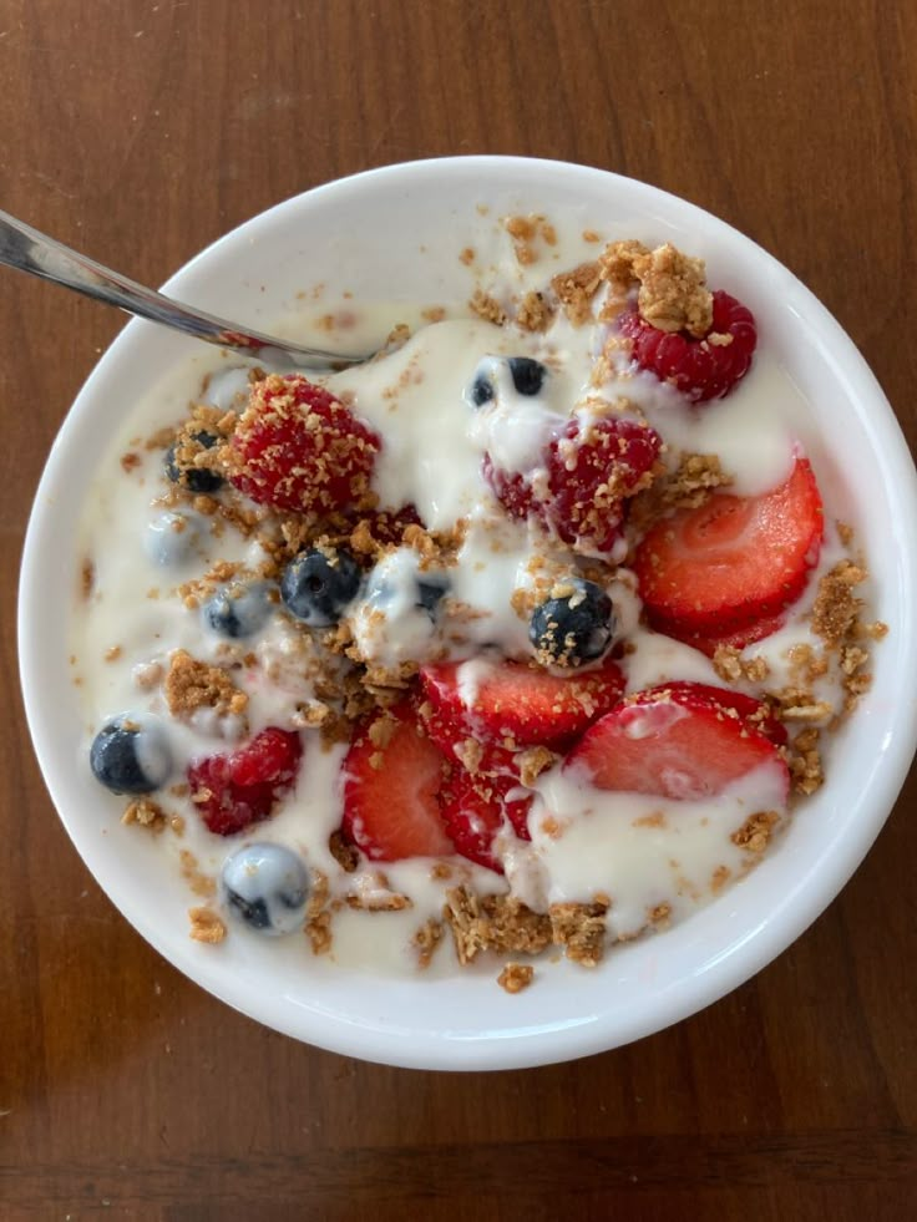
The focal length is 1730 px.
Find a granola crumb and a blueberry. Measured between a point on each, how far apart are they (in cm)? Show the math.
Granola crumb: pixel (660, 285), depth ≈ 28.2 cm
Blueberry: pixel (267, 888), depth ≈ 28.8 cm
Difference across the image ≈ 11.8 cm
Depth difference = 28.8 − 28.2 = 0.6 cm
Straight-line distance = √(difference across the image² + depth difference²) = √(11.8² + 0.6²) = 11.8 cm
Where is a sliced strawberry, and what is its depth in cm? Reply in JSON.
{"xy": [672, 749], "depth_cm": 28.1}
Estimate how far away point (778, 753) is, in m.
0.282
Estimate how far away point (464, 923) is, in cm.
29.0
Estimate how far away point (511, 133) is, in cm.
33.3
